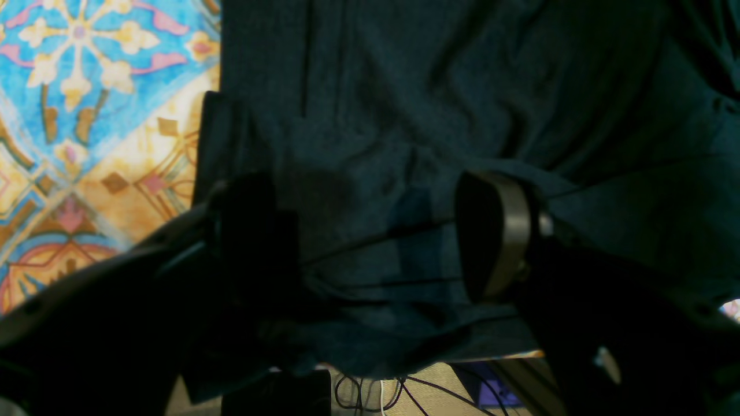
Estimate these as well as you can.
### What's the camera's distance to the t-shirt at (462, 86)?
roughly 15.7 cm

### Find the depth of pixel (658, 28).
roughly 17.3 cm

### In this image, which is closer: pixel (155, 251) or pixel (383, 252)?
pixel (155, 251)

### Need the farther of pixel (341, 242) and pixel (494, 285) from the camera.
pixel (341, 242)

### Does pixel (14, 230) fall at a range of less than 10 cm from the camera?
no

